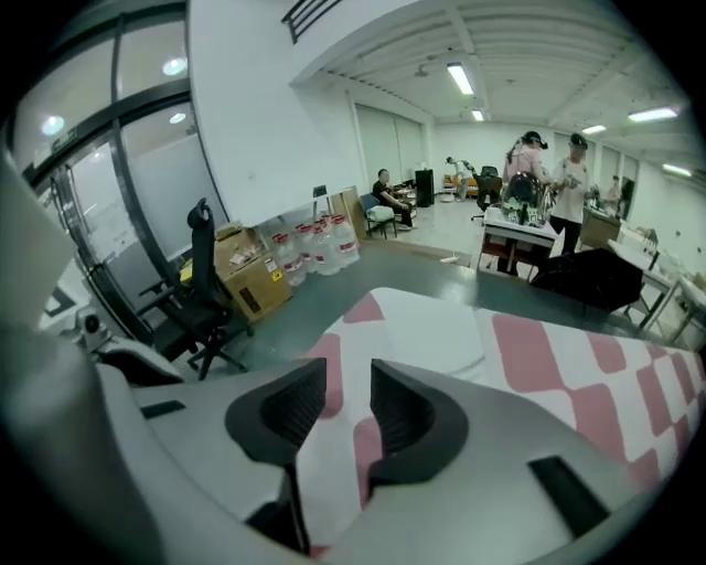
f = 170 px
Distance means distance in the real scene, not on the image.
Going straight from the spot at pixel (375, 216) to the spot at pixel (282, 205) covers 4.8 ft.
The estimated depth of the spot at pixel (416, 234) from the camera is 10.0 ft.
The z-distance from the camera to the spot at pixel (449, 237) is 8.9 ft.
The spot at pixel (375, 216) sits 8.8 ft from the camera.
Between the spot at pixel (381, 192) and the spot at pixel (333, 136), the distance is 4.3 ft.
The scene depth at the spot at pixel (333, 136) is 7.2 ft.
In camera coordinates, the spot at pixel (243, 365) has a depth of 3.1 ft.
